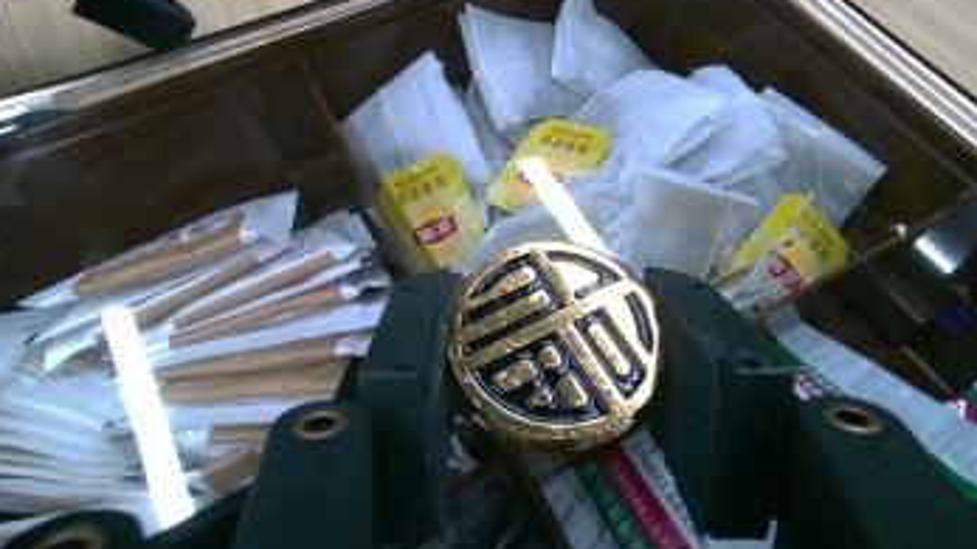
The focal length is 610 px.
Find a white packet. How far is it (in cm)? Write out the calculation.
Position in the image: (257, 221)
Endpoints: (61, 282), (293, 213)
Apparent size = √((293 − 61)² + (282 − 213)²) = 242 px
Real size ≈ 6.4 cm
Depth = focal length × real size / apparent size = 610 × 6.4 / 242 = 16.1 cm
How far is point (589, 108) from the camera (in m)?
0.177
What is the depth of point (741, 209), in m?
0.151
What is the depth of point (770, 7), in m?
0.172
